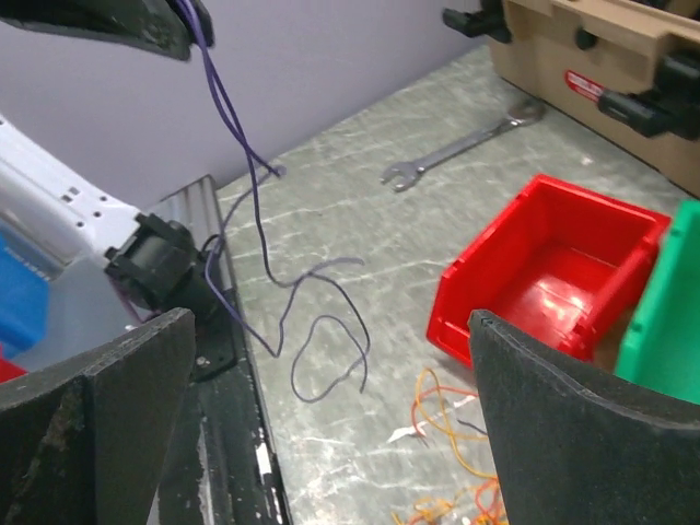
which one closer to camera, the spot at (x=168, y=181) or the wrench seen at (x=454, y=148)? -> wrench seen at (x=454, y=148)
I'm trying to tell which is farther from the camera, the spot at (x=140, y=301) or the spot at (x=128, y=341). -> spot at (x=140, y=301)
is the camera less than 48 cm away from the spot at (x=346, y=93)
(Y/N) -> N.
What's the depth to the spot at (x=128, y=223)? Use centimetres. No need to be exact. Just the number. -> 48
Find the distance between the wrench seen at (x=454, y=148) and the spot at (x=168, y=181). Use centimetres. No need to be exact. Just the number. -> 47
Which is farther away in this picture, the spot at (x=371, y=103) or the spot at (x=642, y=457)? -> spot at (x=371, y=103)
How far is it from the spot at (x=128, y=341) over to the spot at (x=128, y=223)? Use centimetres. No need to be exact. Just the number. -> 41
